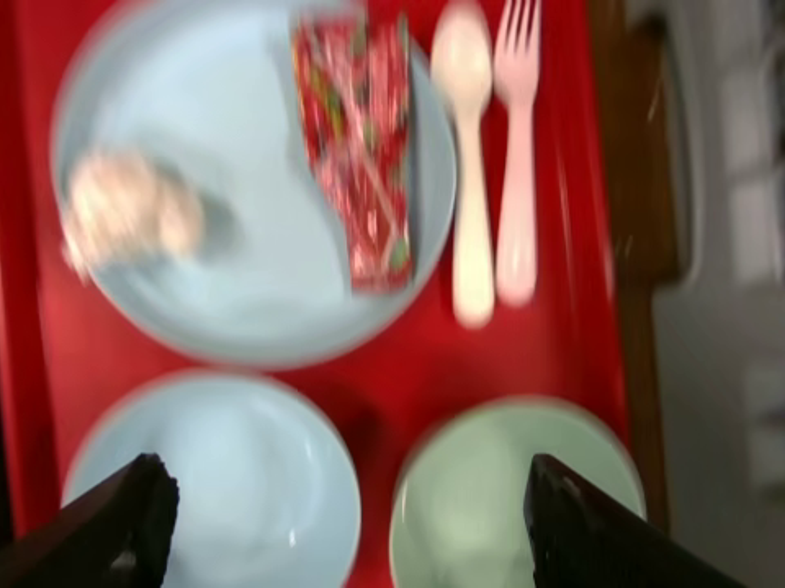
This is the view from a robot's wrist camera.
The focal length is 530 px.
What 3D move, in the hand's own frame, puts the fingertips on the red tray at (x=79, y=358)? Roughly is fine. 0.13 meters left, 0.07 meters down and 0.14 meters forward
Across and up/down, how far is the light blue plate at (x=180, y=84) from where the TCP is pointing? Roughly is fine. 0.08 meters left and 0.05 meters up
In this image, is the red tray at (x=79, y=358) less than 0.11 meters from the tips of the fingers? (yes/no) No
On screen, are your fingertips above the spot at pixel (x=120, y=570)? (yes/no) Yes
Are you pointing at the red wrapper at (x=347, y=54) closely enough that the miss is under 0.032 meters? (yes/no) No
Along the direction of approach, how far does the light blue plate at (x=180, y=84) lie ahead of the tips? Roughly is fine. ~0.21 meters
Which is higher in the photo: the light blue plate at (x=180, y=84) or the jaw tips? The light blue plate at (x=180, y=84)
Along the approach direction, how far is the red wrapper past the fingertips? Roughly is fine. ~0.21 meters
